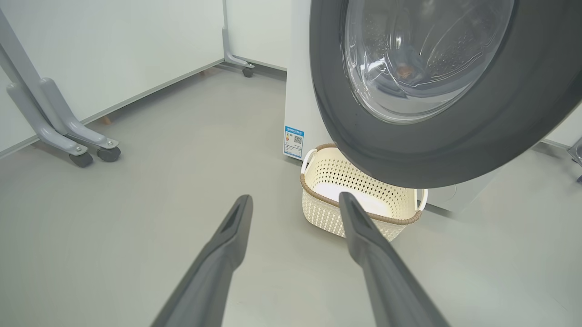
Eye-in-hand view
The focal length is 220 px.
Looking at this photo, what's the depth of the spot at (284, 218)?
589 mm
distance camera the spot at (155, 263)
476 mm
Camera-to-spot at (487, 225) range?
628 mm
